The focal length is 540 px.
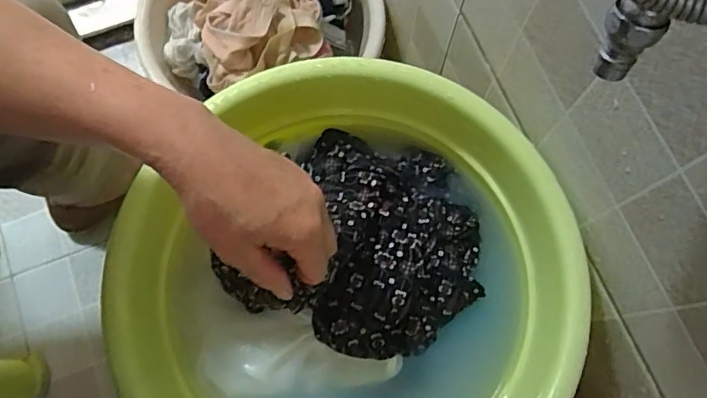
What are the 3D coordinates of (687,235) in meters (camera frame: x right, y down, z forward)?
(0.197, 0.022, 0.316)

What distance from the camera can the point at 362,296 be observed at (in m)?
0.43

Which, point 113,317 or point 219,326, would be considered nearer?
point 113,317

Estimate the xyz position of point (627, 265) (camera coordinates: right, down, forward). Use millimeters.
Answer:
(198, 48, 387)

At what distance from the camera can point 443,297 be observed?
45.0cm

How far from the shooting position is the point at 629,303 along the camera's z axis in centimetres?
40.3

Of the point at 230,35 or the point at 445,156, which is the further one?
the point at 230,35

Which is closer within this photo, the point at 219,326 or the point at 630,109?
the point at 630,109

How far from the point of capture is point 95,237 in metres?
0.75

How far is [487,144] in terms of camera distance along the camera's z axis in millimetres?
448

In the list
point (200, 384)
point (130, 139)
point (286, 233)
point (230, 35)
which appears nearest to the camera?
point (130, 139)

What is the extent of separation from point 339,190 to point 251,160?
158 mm

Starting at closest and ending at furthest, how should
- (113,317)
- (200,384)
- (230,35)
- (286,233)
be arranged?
1. (286,233)
2. (113,317)
3. (200,384)
4. (230,35)

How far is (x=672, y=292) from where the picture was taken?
347 mm

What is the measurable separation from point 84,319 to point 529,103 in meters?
0.61

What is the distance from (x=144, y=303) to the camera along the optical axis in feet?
1.35

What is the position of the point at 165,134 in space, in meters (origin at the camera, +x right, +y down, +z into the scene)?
(-0.102, -0.035, 0.290)

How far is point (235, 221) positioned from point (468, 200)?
0.852ft

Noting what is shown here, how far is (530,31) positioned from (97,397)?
644mm

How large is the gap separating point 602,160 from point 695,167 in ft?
0.27

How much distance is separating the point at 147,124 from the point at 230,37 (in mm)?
374

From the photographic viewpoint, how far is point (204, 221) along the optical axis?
0.31m

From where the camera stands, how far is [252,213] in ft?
1.01
